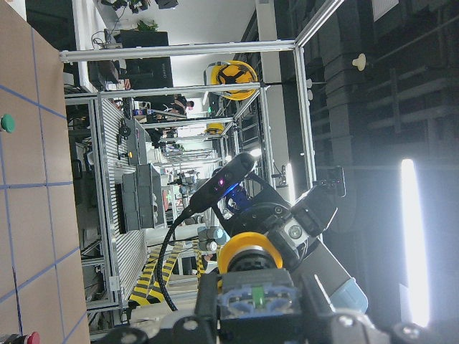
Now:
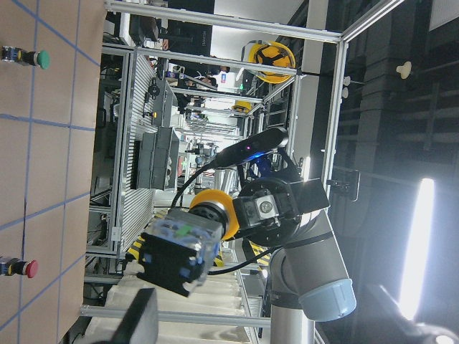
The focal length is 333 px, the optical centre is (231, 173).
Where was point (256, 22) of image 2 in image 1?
[211, 45]
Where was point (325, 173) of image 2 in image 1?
[310, 175]
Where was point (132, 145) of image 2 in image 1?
[113, 189]
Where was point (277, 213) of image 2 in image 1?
moved
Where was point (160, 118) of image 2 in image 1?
[136, 157]
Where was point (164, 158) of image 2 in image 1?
[148, 196]
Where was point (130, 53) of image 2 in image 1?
[94, 99]
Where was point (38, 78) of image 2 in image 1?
[6, 143]
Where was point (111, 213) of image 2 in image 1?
[105, 263]
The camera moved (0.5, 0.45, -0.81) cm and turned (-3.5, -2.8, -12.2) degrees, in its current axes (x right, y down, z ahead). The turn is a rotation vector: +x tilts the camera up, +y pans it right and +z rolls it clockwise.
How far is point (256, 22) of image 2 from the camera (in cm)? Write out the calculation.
Match in image 1: (211, 45)
Lens distortion: small
Without the rotation = (211, 45) rotated by (3.5, 2.8, 12.2) degrees = (257, 22)
Parallax in x = 257 − 256 = 1 px, too small to triangulate
Depth ≈ 125.2 cm
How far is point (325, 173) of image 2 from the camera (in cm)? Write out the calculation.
Match in image 1: (310, 175)
Lens distortion: small
Without the rotation = (310, 175) rotated by (3.5, 2.8, 12.2) degrees = (327, 173)
Parallax in x = 327 − 325 = 2 px, too small to triangulate
Depth ≈ 134.9 cm
